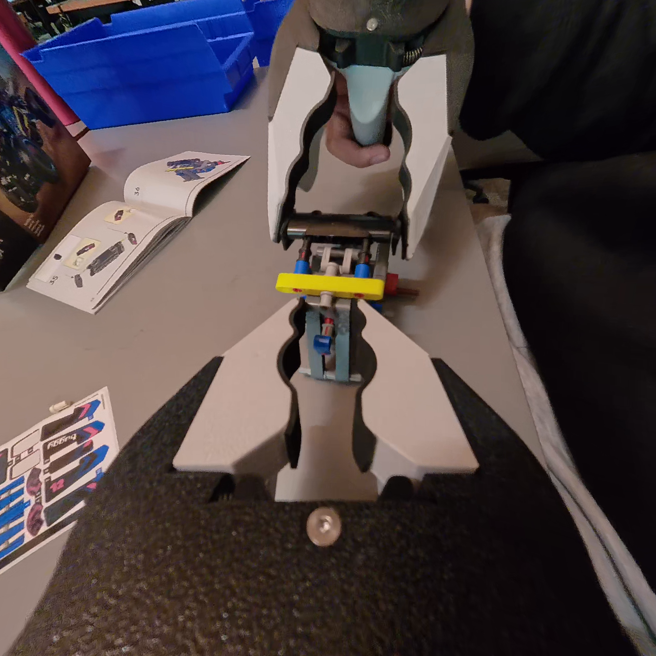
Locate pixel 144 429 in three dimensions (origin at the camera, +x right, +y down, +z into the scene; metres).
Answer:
(-0.046, 0.026, 0.070)

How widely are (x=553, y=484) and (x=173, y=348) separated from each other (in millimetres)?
225

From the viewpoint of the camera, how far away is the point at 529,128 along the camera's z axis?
254mm

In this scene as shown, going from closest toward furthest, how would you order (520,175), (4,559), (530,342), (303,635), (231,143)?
(303,635), (4,559), (530,342), (520,175), (231,143)

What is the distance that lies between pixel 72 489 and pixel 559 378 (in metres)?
0.309

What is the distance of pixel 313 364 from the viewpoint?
0.170 m

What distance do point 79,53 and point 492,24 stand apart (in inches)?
21.16

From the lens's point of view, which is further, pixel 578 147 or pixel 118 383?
pixel 578 147

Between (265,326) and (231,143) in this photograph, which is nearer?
(265,326)

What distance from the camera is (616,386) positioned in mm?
158

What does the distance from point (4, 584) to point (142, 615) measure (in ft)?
0.636

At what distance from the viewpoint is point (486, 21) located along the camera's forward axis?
206 millimetres

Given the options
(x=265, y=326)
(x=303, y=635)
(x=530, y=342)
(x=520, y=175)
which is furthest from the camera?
(x=520, y=175)

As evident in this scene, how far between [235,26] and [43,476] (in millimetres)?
723

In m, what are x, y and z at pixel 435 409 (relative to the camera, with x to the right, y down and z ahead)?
(0.029, 0.022, 0.077)

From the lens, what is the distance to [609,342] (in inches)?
6.42

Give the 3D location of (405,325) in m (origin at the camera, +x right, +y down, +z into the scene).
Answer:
(0.054, -0.001, 0.200)

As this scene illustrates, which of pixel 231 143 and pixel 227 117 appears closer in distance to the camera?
pixel 231 143

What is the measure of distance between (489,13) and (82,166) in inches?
19.43

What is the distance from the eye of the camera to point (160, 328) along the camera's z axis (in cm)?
22.5

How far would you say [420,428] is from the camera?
0.072 meters

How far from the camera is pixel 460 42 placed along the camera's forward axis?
0.484 feet

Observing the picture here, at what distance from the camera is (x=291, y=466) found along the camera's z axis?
14.7 centimetres
